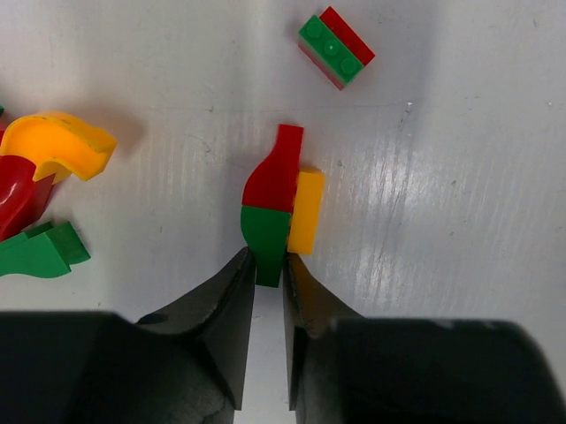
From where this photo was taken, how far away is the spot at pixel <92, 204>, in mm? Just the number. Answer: 148
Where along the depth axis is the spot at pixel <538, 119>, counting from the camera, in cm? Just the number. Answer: 13.6
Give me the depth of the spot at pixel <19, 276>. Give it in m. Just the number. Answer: 0.157
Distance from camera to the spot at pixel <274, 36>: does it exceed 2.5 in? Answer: yes
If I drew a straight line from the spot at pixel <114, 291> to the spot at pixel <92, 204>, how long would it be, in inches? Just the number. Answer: 1.6
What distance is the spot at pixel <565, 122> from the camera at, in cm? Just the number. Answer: 13.6
